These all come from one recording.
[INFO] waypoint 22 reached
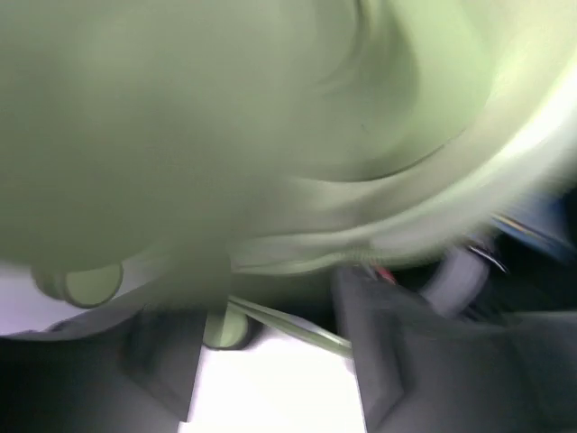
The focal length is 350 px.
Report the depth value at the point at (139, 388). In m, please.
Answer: 0.095 metres
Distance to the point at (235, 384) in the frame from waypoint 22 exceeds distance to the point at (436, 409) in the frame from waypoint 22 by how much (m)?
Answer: 0.330 metres
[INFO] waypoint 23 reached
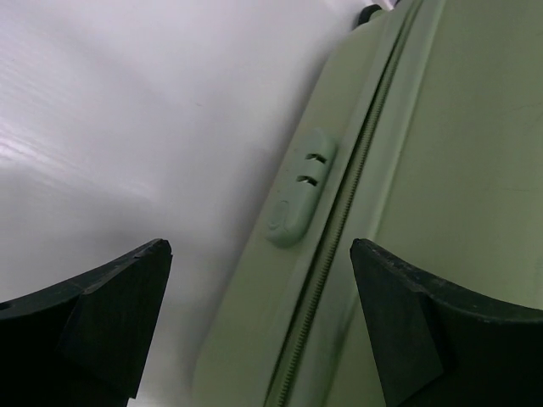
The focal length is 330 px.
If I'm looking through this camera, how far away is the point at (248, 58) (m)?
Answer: 0.271 metres
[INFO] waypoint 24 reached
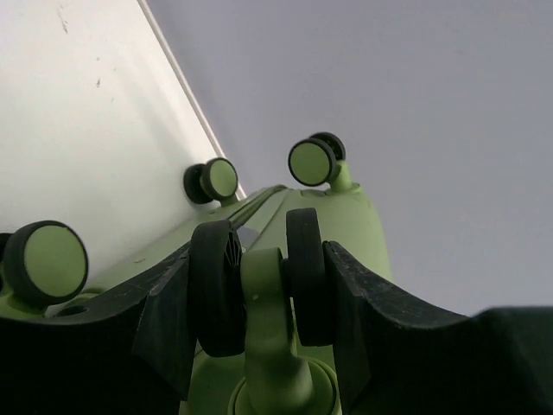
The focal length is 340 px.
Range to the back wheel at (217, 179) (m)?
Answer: 0.432 metres
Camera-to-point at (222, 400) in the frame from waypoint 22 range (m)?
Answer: 0.401 metres
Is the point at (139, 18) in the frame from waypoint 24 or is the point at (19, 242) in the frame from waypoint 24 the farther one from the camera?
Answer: The point at (139, 18) in the frame from waypoint 24
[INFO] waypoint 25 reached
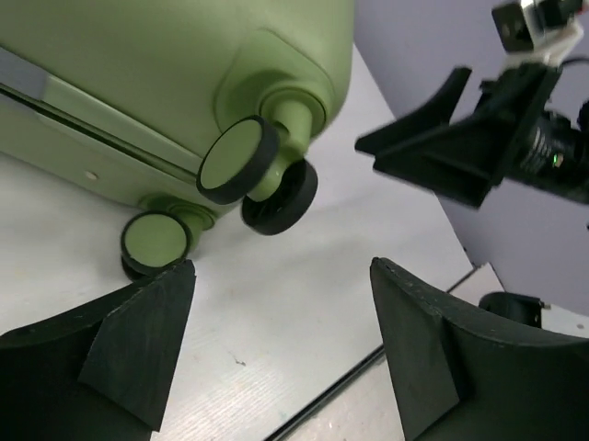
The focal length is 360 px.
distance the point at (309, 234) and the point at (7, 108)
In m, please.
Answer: 0.314 metres
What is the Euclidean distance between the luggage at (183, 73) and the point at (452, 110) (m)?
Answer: 0.243 metres
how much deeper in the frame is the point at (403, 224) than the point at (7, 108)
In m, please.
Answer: 0.362 metres
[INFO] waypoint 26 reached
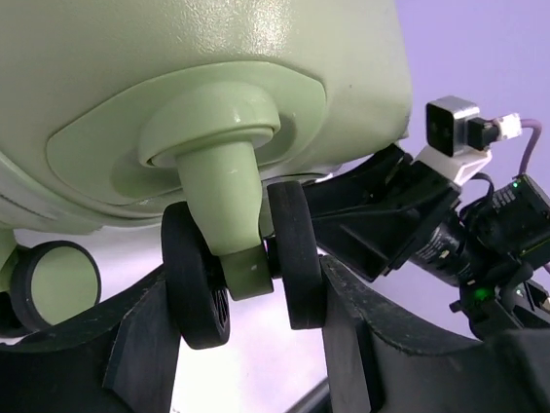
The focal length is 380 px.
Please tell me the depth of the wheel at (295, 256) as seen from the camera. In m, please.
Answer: 0.118 metres
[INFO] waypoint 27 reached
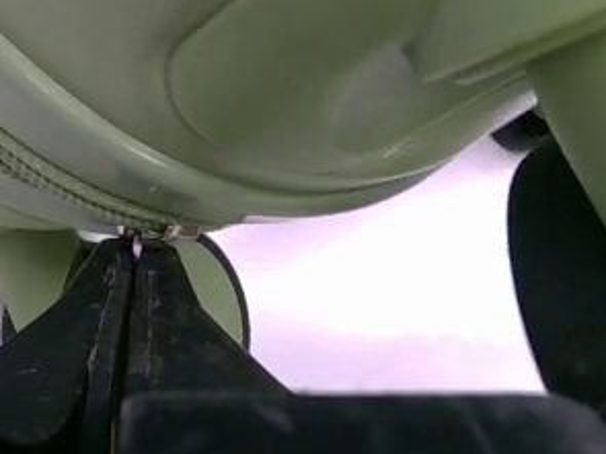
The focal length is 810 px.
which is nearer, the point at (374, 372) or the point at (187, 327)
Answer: The point at (187, 327)
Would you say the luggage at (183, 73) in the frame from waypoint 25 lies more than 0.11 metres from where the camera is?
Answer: Yep
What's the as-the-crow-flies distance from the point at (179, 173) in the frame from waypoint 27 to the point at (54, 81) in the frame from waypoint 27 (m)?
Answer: 0.022 metres
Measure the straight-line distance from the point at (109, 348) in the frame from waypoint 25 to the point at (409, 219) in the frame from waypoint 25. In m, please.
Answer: 0.574 metres
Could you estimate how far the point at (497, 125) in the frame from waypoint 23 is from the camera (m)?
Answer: 0.140 metres
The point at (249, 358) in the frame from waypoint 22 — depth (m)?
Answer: 0.411 metres
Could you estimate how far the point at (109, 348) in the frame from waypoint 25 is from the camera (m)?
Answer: 0.083 metres
